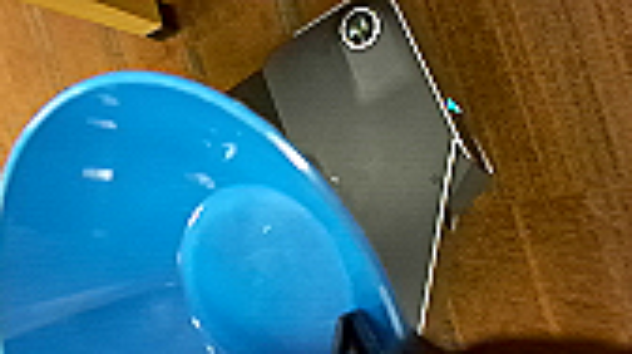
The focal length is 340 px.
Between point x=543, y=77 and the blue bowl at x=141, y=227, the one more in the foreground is the blue bowl at x=141, y=227.
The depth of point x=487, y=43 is 24.9 in.
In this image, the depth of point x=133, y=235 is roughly 7.1 in.
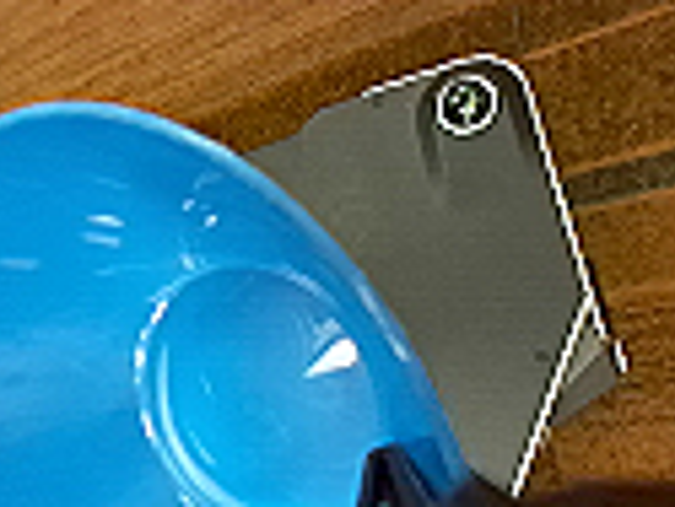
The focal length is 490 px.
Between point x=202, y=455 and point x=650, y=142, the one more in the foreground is point x=202, y=455.
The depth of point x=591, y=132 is 25.2 in.
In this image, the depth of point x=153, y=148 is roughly 5.3 in.
